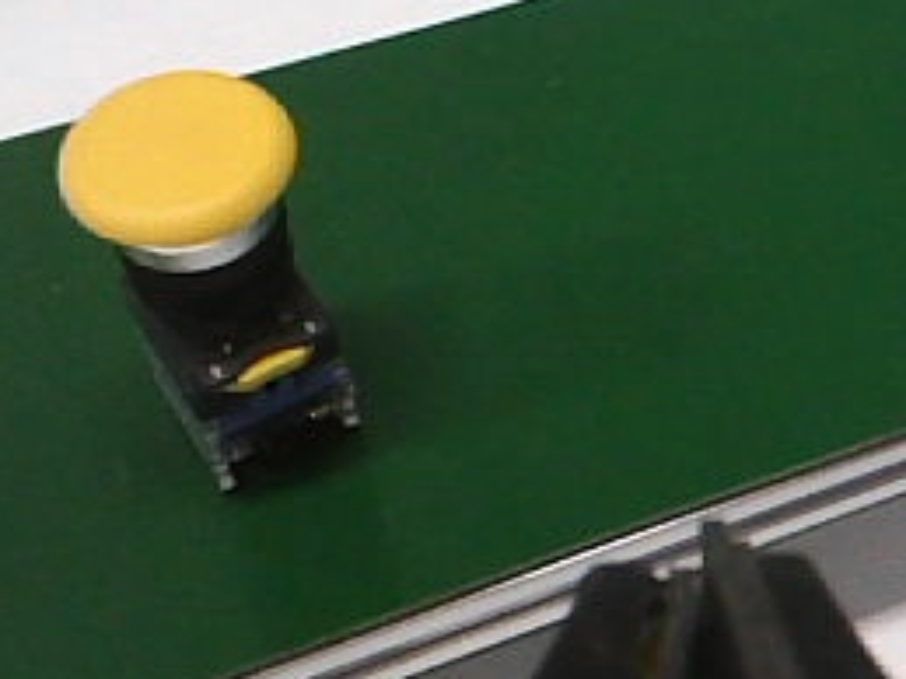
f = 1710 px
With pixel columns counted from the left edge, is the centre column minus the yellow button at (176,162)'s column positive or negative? positive
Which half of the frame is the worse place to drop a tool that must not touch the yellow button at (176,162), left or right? left
